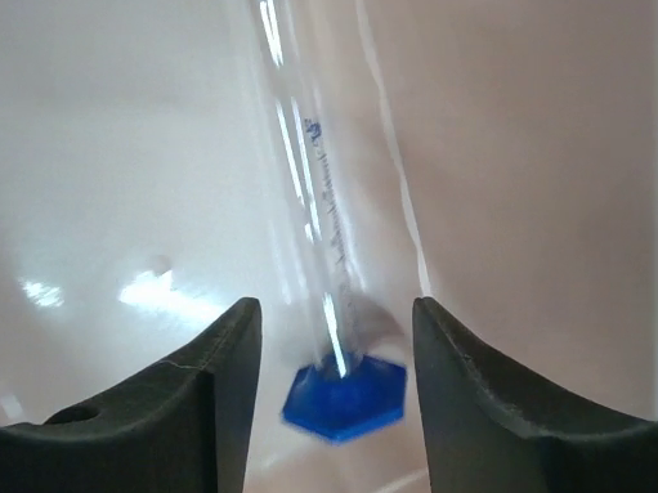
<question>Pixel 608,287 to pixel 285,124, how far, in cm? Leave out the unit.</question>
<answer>13.1</answer>
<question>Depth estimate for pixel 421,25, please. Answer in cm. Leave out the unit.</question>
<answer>14.3</answer>
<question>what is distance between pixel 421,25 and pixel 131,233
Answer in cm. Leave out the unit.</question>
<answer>12.6</answer>
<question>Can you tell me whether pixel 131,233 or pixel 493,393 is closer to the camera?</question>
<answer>pixel 493,393</answer>
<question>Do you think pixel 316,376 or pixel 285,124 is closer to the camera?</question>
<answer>pixel 285,124</answer>
